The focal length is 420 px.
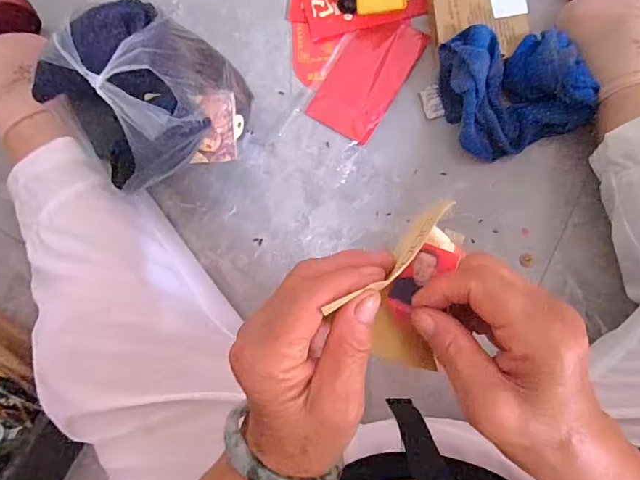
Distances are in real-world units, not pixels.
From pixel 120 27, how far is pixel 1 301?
383 mm

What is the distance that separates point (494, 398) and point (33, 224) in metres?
0.494

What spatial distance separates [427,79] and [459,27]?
6.9 cm

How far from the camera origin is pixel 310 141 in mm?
538

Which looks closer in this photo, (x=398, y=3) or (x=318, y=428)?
(x=318, y=428)

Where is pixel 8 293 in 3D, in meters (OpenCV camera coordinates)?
(-0.402, 0.068, 0.574)

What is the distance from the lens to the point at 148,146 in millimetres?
415

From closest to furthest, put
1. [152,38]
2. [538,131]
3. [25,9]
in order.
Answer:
[152,38], [538,131], [25,9]

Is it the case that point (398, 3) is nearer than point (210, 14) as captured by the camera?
Yes

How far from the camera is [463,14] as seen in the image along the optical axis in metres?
0.491

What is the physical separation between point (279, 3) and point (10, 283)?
0.509m

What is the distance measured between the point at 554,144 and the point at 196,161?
0.421 m

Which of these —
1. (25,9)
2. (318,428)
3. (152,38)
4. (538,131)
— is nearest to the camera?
(318,428)

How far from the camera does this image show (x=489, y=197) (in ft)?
1.683

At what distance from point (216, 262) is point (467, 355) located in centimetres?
39.3

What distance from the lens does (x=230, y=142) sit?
0.490 m

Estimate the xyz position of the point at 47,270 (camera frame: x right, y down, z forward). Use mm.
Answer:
(-283, 30, 459)

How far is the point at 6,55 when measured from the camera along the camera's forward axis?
0.512 meters

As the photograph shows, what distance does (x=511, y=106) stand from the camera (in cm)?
47.3

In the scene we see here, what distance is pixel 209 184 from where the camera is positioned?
0.552 metres

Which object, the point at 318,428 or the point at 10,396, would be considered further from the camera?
the point at 10,396

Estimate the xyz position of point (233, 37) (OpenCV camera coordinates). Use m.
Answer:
(-0.114, -0.270, 0.557)

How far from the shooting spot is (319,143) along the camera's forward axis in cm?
53.6
